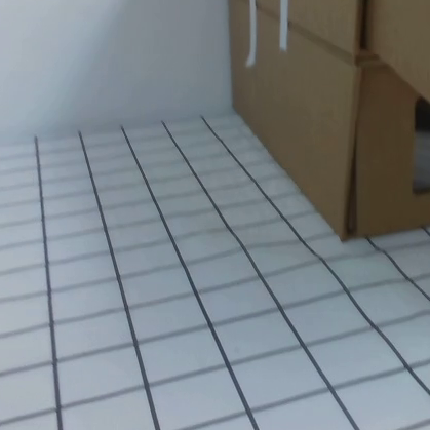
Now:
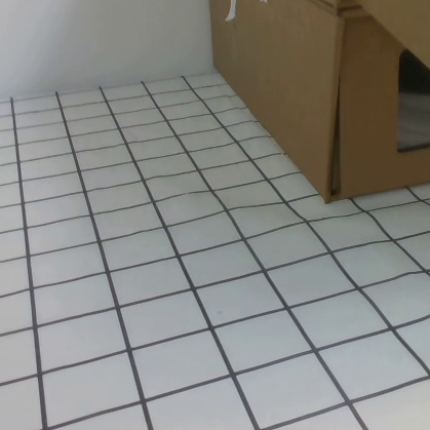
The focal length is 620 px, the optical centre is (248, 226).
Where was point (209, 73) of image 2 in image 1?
[228, 114]
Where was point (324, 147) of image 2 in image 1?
[340, 187]
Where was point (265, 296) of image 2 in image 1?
[281, 333]
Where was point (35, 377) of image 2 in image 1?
[54, 411]
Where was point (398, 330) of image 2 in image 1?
[414, 370]
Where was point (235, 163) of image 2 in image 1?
[253, 202]
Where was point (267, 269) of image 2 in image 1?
[283, 307]
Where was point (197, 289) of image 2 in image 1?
[214, 326]
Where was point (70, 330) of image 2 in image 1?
[89, 366]
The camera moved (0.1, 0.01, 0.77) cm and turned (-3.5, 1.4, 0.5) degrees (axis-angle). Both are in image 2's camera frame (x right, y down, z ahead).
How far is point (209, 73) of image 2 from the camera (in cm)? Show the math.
Same point in image 1: (228, 114)
Lens distortion: small
Corrected for the turn = (228, 114) rotated by (3.5, -1.4, -0.5) degrees = (211, 75)
Parallax in x = 211 − 209 = 2 px, too small to triangulate
Estimated depth ≈ 75.8 cm
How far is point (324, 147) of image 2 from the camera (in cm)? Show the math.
Same point in image 1: (340, 187)
Lens distortion: small
Corrected for the turn = (340, 187) rotated by (3.5, -1.4, -0.5) degrees = (325, 148)
Parallax in x = 325 − 324 = 1 px, too small to triangulate
Estimated depth ≈ 47.3 cm
